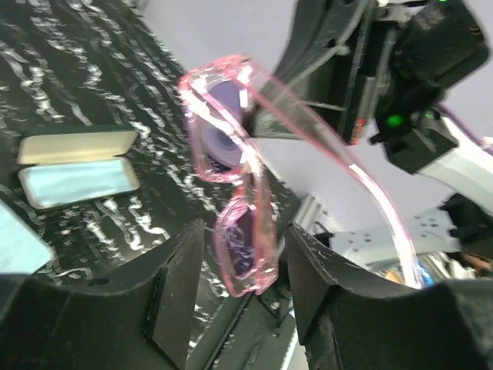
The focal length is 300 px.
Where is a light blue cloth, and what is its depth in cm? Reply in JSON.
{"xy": [67, 183], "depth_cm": 44.7}
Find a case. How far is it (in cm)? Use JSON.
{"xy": [75, 165], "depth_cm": 46.6}
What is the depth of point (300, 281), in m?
0.11
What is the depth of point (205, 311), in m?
0.50
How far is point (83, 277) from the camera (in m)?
0.41
